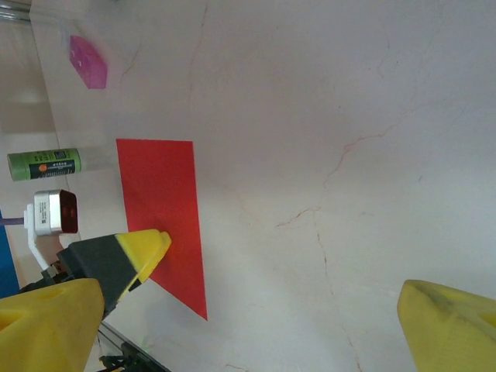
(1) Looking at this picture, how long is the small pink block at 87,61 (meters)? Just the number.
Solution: 0.090
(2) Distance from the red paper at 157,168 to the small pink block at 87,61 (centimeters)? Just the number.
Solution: 19.3
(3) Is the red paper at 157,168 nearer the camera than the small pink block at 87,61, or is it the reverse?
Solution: red paper
